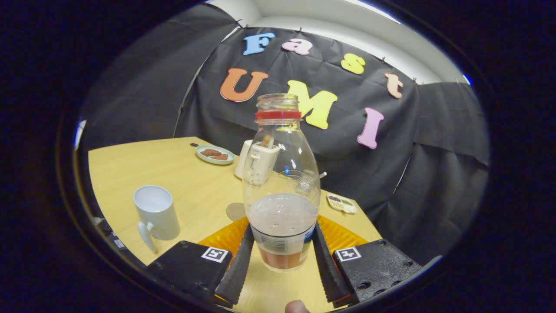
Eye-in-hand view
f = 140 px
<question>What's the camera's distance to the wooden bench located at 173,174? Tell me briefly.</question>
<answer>That's 14 in.</answer>
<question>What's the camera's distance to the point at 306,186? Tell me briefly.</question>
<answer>That's 4 in.</answer>
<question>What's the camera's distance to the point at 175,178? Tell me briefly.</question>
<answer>That's 14 in.</answer>
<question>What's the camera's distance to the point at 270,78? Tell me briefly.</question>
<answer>That's 32 in.</answer>
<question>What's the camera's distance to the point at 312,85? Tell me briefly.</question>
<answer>That's 32 in.</answer>
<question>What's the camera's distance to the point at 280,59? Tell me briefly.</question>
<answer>That's 31 in.</answer>
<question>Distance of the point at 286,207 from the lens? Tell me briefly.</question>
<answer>Approximately 3 in.</answer>
